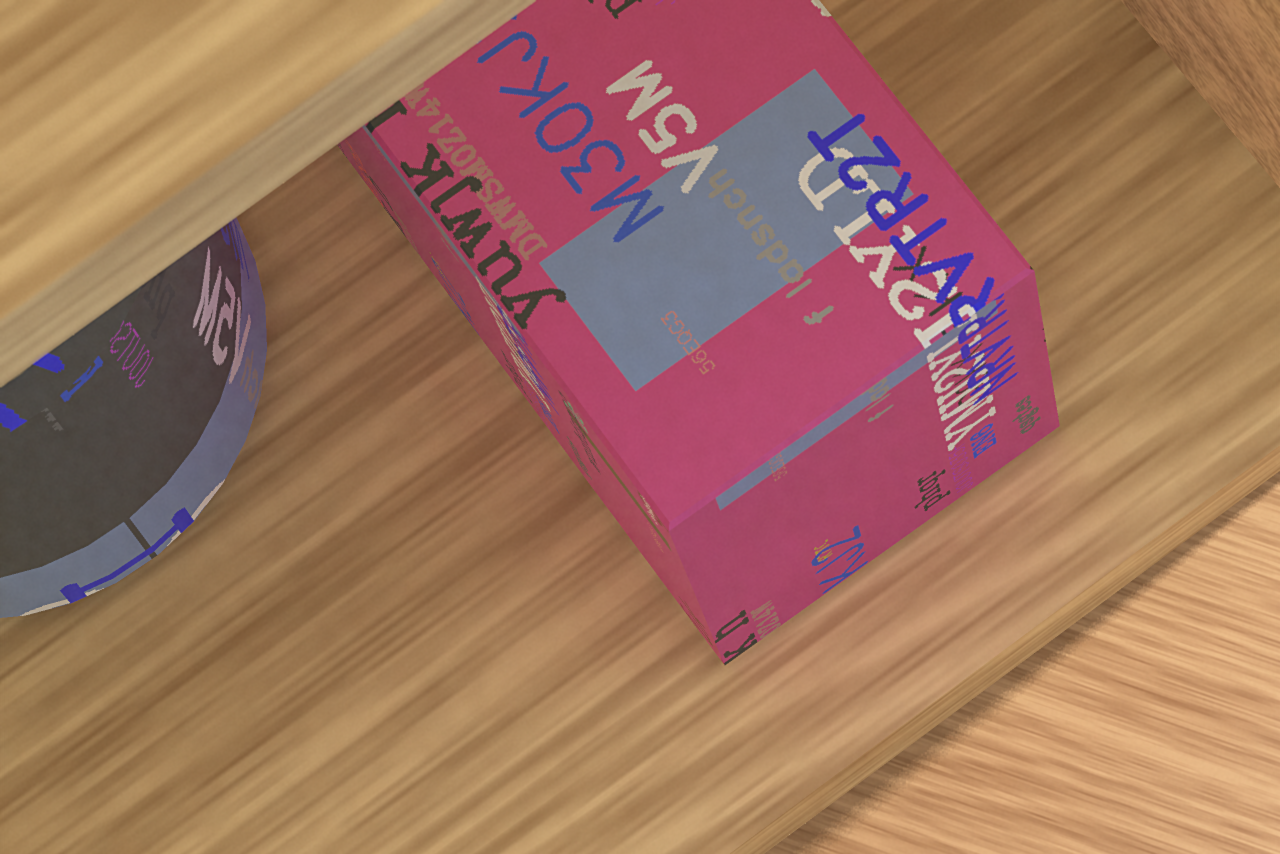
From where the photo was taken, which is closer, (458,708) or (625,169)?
(625,169)

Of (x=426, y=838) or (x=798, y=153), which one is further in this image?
(x=426, y=838)

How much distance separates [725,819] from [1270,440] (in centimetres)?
10.2

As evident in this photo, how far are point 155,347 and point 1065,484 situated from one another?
144 millimetres

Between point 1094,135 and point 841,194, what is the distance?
0.288 ft

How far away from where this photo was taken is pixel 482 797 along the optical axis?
2.625 ft

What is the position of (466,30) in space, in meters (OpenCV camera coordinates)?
(-0.017, -0.038, 0.500)

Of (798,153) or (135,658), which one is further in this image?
(135,658)

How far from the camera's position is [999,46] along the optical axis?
0.828 meters

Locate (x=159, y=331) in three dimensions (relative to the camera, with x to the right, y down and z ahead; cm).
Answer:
(-7.0, -1.4, 76.1)

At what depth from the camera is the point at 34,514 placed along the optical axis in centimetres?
77.4

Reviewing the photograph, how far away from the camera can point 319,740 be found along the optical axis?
0.806 m

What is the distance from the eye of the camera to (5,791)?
0.810 meters

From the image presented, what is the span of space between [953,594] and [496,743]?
0.074 metres

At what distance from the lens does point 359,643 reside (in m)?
0.810

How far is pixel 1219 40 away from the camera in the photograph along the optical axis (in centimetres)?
78.7

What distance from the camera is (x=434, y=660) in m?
0.808

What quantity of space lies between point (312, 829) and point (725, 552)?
89 millimetres

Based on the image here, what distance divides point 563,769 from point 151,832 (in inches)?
2.55

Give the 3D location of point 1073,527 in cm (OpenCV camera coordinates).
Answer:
(6.7, 1.5, 80.2)

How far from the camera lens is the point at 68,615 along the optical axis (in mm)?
818
